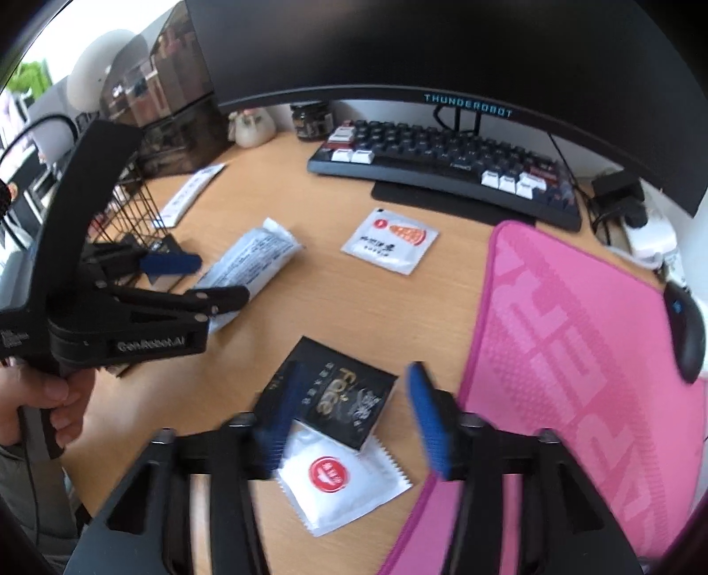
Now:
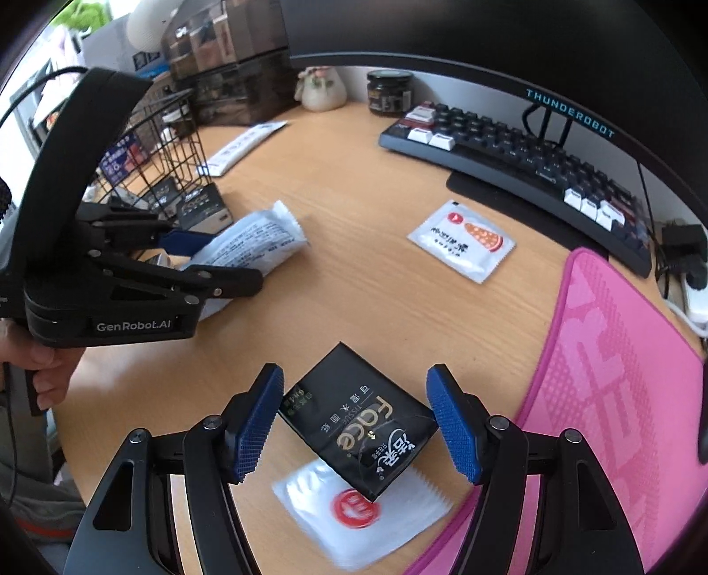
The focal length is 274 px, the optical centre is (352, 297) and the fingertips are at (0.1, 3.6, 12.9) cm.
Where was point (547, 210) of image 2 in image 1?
[466, 195]
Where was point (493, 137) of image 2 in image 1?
[409, 141]
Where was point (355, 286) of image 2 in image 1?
[303, 300]
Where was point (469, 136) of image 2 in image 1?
[387, 145]
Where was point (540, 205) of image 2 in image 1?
[458, 193]
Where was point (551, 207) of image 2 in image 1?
[470, 192]
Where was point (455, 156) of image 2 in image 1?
[376, 167]
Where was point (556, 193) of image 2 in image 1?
[473, 178]
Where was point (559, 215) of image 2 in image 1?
[479, 197]
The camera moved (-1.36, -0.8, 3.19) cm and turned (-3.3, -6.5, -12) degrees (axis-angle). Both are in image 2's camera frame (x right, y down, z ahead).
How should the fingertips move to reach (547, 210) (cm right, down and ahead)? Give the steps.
Same point in image 1: (466, 195)
Lens distortion: too large to triangulate
Estimated depth ≈ 18.9 cm
Right of the camera ≈ 17.3 cm
Down from the camera ≈ -7.8 cm
Offset = (right, down, depth) - fingertips = (17.3, -7.8, 18.9) - (0.1, 3.6, 12.9) = (17.2, -11.4, 6.0) cm
Between the fingers? no
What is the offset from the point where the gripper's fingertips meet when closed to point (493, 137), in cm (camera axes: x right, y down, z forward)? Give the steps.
Same point in image 1: (409, 141)
Lens distortion: too large to triangulate
Estimated depth ≈ 22.0 cm
Right of the camera ≈ 14.6 cm
Down from the camera ≈ -16.6 cm
Offset = (right, down, depth) - fingertips = (14.6, -16.6, 22.0) - (0.1, 3.6, 12.9) = (14.5, -20.2, 9.1) cm
Between the fingers? no
